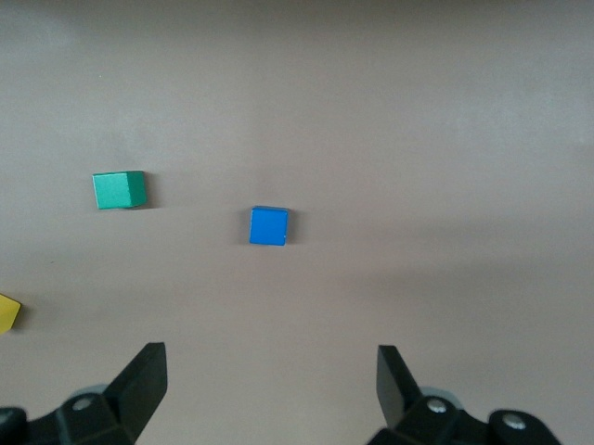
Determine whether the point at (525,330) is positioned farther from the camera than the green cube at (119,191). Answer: Yes
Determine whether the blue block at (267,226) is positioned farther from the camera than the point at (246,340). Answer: No
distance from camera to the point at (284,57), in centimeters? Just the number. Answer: 51.3
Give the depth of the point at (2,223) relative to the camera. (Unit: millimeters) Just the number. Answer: 549
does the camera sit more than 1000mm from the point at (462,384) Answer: No
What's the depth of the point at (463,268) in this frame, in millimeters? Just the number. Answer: 561
